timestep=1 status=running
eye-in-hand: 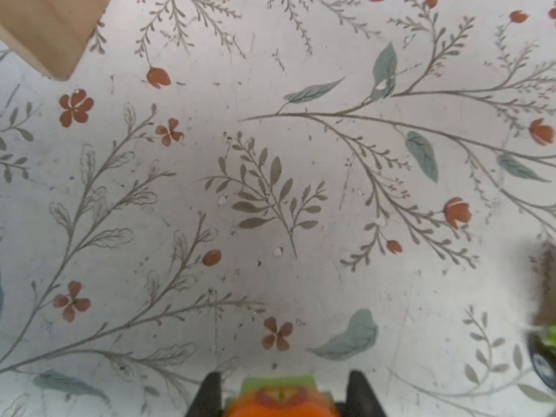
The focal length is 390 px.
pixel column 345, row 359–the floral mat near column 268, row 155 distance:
83 mm
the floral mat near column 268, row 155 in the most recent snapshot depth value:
171 mm
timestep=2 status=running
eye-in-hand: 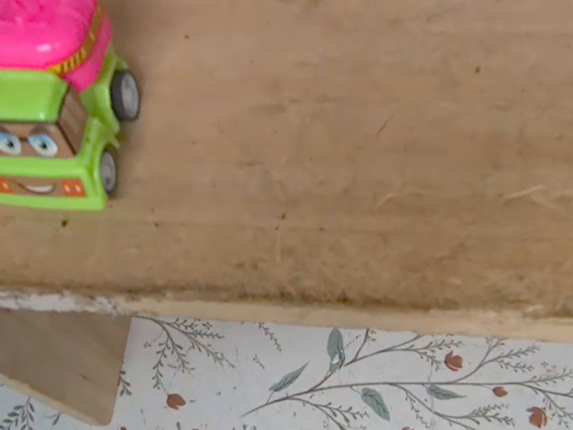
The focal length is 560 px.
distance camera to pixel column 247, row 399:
337 mm
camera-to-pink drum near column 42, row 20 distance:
137 mm
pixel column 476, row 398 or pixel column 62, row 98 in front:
pixel column 62, row 98
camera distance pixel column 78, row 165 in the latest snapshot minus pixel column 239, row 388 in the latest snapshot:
-201 mm
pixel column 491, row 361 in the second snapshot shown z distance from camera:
335 mm
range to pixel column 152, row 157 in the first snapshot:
172 mm
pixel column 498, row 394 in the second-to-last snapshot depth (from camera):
153 mm
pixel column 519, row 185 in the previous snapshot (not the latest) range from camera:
166 mm
